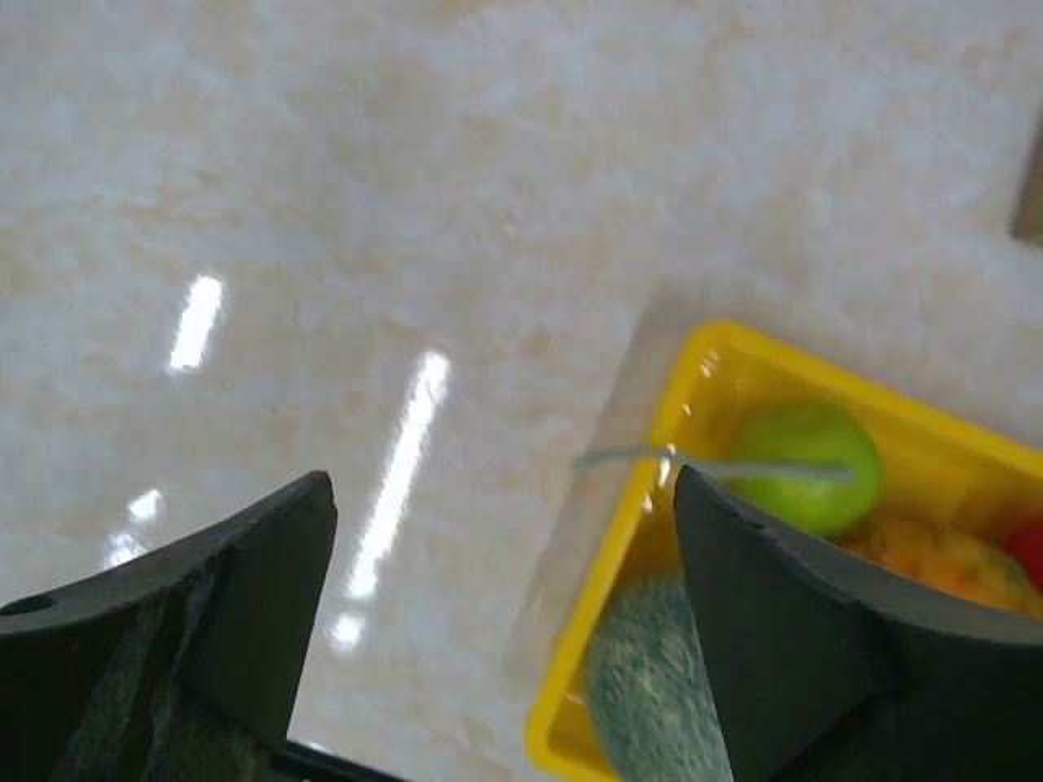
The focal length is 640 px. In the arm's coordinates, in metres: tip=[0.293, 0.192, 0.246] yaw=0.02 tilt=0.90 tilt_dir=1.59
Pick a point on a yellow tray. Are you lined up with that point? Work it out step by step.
Yellow tray: pixel (962, 476)
Going straight down, the gripper lands at: (510, 439)
Error right in the image ≈ 0.265 m
Error up in the image ≈ -0.018 m
Image right, in the arm's axes = (cos(yaw), sin(yaw)) = (cos(0.02), sin(0.02)) = (1.000, 0.020)
Image up, in the arm's axes = (-sin(yaw), cos(yaw)) = (-0.020, 1.000)
Move = error right × image right + error up × image up = 0.265 × (1.000, 0.020) + (-0.018) × (-0.020, 1.000) = (0.265, -0.013) m
Goal = tip + move = (0.293, 0.192) + (0.265, -0.013) = (0.558, 0.179) m
Length of the move = √(0.265² + (-0.013)²) = 0.265 m
Lined up (within 0.02 m)? 0.265 ≥ 0.02, so no
